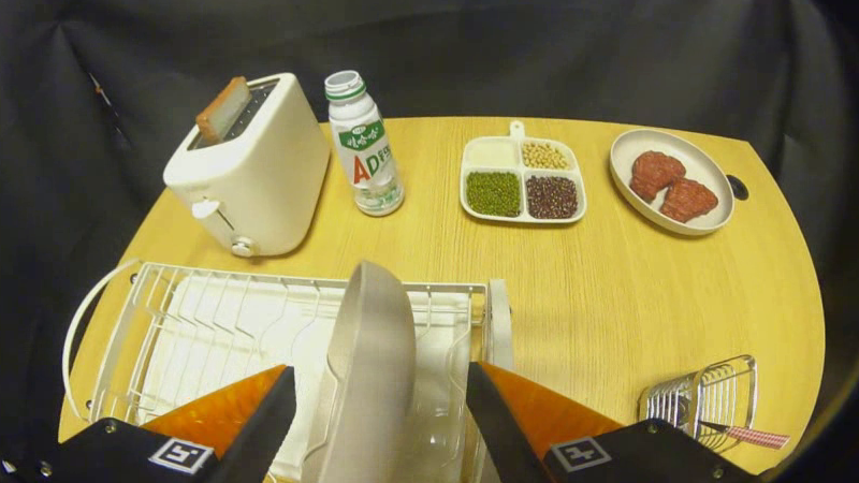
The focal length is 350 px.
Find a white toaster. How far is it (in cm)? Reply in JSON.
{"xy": [250, 165], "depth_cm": 31.3}
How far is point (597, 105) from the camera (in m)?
0.562
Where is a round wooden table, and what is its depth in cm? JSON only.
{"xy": [637, 294], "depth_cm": 29.6}
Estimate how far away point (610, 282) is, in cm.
31.3
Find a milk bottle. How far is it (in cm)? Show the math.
Pixel: (363, 144)
Edges: (336, 151), (386, 135)
Span in the image = sqrt((386 - 336)^2 + (151 - 135)^2) = 52 px
Physical span: about 5.4 cm
Distance = focal length * physical span / span in the image = 350 * 5.4 / 52 = 36.3 cm
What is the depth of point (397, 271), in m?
0.377
